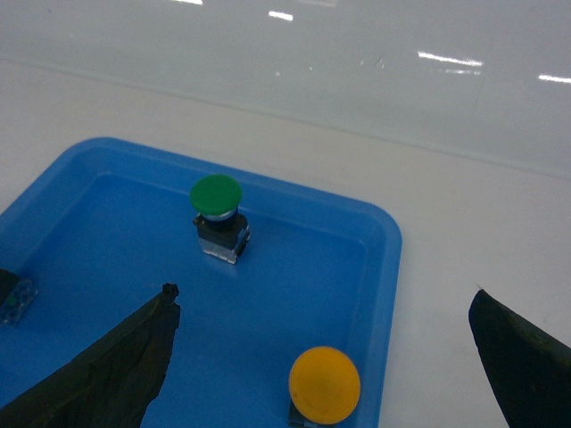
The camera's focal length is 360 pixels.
Query: Should the hand be moved left or right to match up with the green-capped button near x=216, y=197?
Result: left
Query: Please find the distance between the yellow button near x=323, y=386 and the gripper's fingertips. (Unit: millimetres) Digits only.
Result: 117
Query: Suppose you drive the end effector forward by 300 mm. Would you still come up short of the green-capped button near x=216, y=197? Write 1 for yes and 0 for no.
Result: 0
